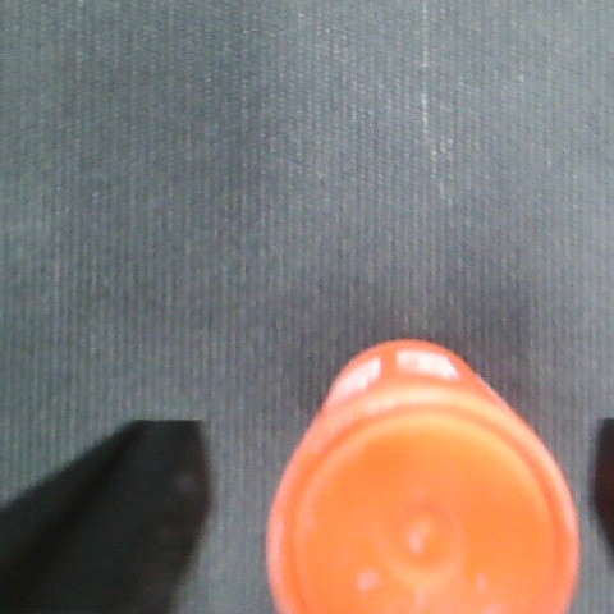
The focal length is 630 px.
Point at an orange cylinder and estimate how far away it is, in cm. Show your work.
Location: (422, 502)
Endpoints: (283, 477), (562, 477)
Size in the image = 562 - 283 = 279 px
Actual size ≈ 4.6 cm
Depth = focal length · actual size / size in the image = 630 · 4.6 / 279 = 10.4 cm
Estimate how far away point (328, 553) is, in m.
0.10
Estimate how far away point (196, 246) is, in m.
0.17
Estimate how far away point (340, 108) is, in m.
0.17
